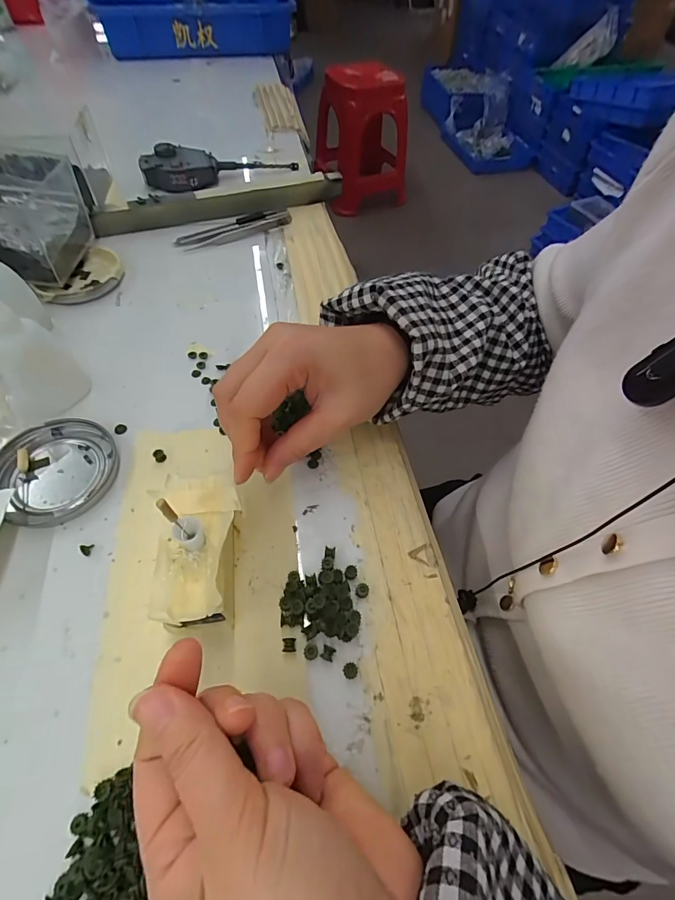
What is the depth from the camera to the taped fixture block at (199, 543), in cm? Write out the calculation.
Edges: (200, 479), (188, 626)
Actual size across the view ≈ 8.3 cm
Apparent size = √((200 - 188)² + (626 - 479)²) = 147 px
Focal length ≈ 410 px
Distance = focal length · actual size / apparent size = 410 · 8.3 / 147 = 23.1 cm
